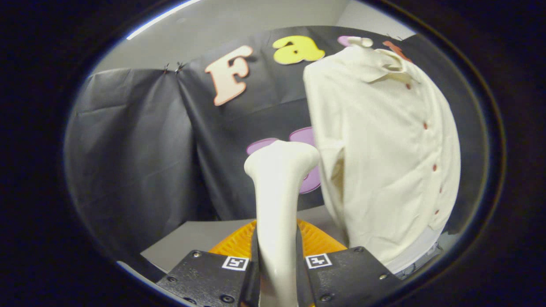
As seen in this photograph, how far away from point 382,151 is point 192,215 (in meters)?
0.65

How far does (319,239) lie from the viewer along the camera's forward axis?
3.47 inches

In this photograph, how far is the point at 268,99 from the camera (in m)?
0.55

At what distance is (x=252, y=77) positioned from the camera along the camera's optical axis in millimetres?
536

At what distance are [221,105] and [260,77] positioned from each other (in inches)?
8.50

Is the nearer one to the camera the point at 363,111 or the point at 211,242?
the point at 363,111

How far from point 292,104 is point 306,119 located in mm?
89

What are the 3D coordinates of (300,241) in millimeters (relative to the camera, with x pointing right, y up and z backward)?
(20, -75, -87)

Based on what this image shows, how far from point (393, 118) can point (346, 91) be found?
9.8 cm

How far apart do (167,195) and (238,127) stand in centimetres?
43.9

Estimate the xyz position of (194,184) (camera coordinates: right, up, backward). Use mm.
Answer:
(-328, -142, -527)

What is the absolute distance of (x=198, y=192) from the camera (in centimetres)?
53.0

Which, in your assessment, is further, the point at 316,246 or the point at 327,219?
the point at 327,219

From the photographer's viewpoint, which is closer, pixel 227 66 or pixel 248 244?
pixel 248 244

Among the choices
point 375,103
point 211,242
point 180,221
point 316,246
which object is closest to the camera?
point 316,246

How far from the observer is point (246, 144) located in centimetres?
59.1

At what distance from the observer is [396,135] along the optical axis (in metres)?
0.17

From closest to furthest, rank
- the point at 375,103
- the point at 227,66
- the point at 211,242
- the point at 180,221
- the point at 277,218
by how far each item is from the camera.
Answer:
the point at 277,218
the point at 375,103
the point at 211,242
the point at 180,221
the point at 227,66

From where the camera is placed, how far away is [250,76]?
0.54 metres

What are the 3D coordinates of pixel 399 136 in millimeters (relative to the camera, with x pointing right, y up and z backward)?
(204, 36, -166)

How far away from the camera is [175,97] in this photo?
560 mm

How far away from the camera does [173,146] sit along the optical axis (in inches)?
19.92

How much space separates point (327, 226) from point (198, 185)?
0.52 metres
